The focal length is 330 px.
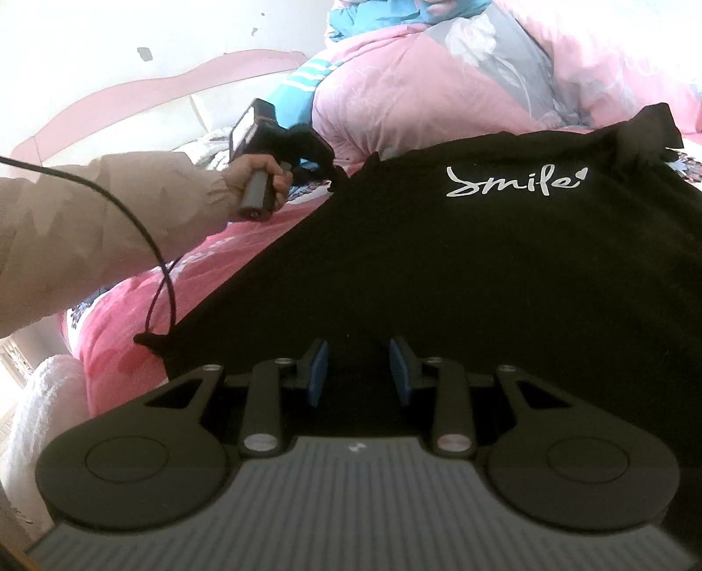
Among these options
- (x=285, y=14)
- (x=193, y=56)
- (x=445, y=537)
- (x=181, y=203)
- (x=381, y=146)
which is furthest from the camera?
(x=285, y=14)

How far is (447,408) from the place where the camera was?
0.070 metres

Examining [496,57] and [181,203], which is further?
[496,57]

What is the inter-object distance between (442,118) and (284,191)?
273 mm

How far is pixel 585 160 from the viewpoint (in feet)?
0.981

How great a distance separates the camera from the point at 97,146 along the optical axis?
0.786m

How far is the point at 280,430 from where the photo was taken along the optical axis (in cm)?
6.1

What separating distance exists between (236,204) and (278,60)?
1414 mm

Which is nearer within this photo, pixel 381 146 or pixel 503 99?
pixel 503 99

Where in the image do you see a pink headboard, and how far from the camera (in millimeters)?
[154, 92], 932 millimeters

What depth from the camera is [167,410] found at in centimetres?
6.0

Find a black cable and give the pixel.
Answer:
(154,246)

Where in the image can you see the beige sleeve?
(101,224)

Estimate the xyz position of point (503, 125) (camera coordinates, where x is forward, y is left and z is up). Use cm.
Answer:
(44.3, -22.8, 23.3)

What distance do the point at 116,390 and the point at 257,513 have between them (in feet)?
1.027

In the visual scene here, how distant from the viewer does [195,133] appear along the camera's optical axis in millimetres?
1071

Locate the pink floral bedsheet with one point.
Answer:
[211,259]

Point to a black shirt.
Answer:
[505,272]

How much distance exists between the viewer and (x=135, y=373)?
0.257m

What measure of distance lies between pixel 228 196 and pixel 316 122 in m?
0.335

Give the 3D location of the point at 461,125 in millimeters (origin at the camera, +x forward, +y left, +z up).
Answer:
(459, -162, 233)

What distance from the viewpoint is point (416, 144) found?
509 millimetres
